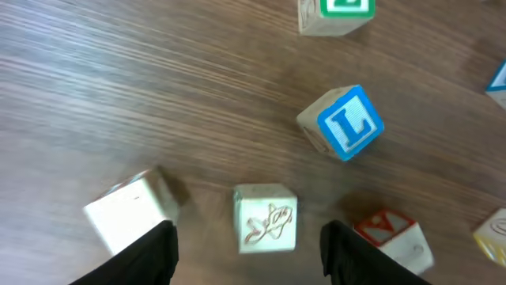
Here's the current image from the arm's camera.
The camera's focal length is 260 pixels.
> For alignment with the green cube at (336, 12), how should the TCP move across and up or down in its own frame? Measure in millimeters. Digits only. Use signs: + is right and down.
43, -75
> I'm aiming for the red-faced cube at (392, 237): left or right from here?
right
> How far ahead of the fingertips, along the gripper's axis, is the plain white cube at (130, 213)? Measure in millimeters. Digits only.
24
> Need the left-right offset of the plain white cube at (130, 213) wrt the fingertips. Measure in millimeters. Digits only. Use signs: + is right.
-58
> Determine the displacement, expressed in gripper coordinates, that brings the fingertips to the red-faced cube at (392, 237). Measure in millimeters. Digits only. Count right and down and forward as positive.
81, 42, 39
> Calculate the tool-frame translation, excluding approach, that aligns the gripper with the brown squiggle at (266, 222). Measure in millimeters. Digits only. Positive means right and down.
8, 24
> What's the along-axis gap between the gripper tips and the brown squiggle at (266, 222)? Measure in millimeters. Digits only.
31
